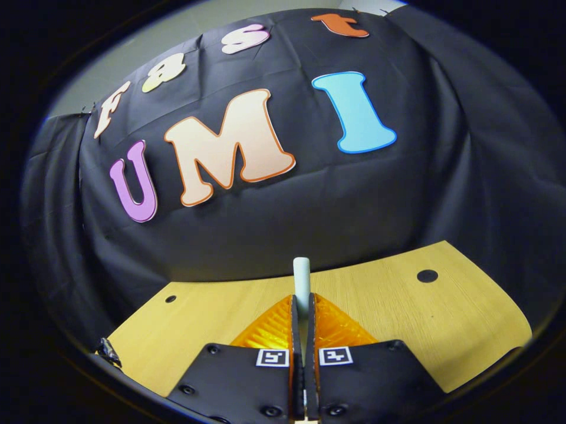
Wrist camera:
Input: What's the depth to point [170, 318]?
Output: About 0.419 metres from the camera.
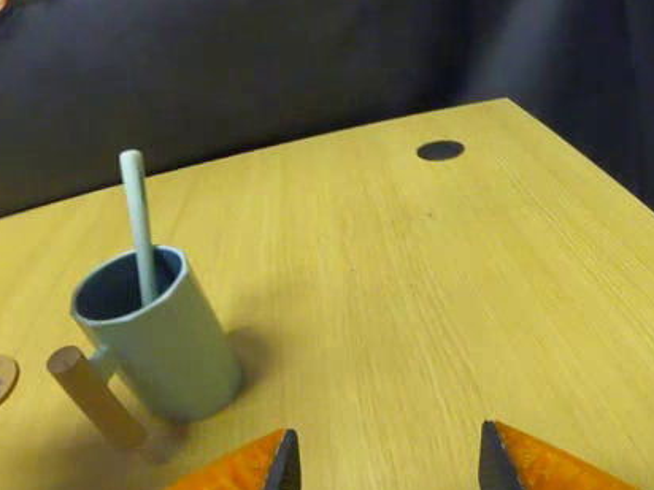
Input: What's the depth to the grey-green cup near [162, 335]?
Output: About 0.266 metres from the camera.
